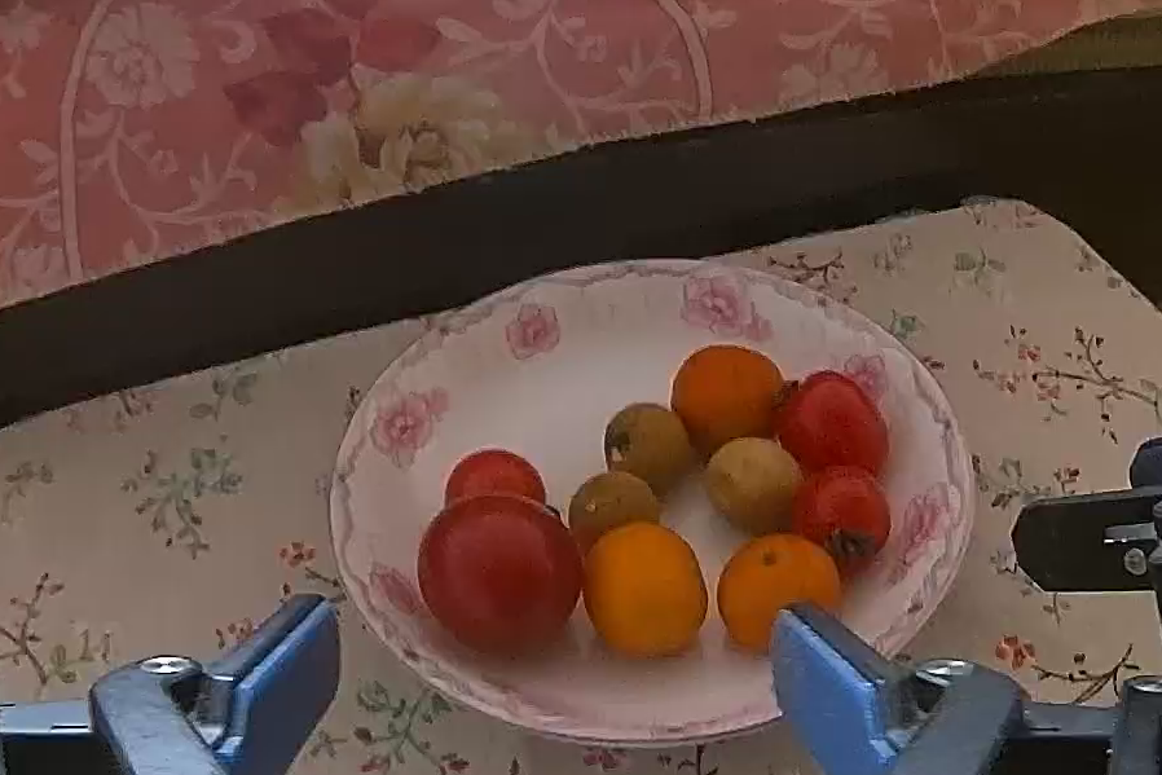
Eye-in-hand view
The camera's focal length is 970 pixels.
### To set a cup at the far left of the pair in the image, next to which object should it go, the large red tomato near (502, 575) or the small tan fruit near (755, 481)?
the large red tomato

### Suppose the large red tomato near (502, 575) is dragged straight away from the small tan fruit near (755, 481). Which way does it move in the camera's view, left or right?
left

